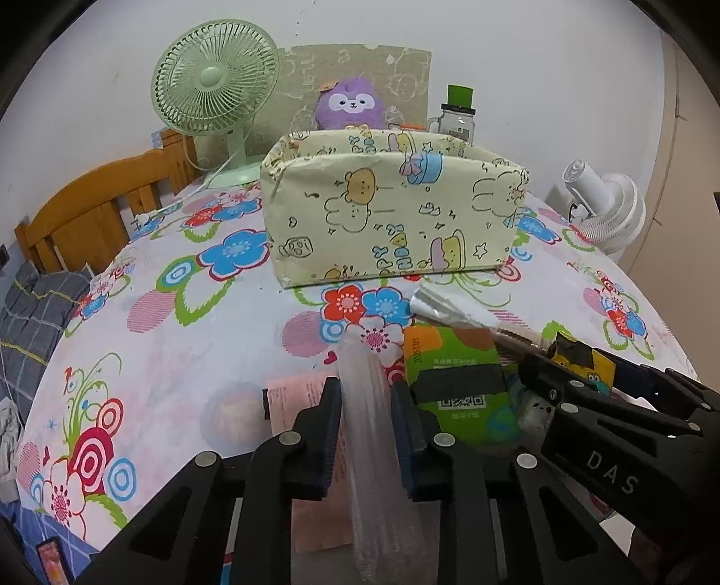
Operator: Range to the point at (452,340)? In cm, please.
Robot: 14.1 cm.
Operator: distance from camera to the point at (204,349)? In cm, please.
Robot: 16.6 cm.
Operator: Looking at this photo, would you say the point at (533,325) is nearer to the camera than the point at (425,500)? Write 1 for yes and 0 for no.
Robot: 0
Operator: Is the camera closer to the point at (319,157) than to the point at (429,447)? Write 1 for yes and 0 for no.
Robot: 0
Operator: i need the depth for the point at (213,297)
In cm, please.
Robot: 20.4 cm.
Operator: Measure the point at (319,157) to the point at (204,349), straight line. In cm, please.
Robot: 14.4 cm.
